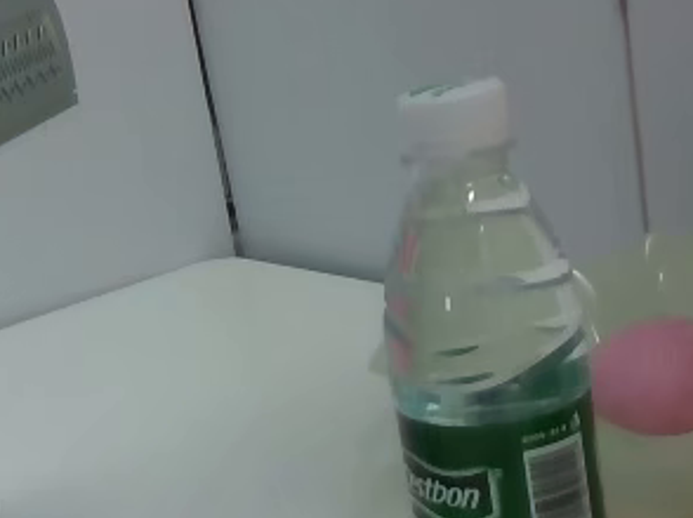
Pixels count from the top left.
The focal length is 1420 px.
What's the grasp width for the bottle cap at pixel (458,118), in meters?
0.020 m
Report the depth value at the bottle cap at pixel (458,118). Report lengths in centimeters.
41.1 cm
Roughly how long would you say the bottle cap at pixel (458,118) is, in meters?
0.030 m
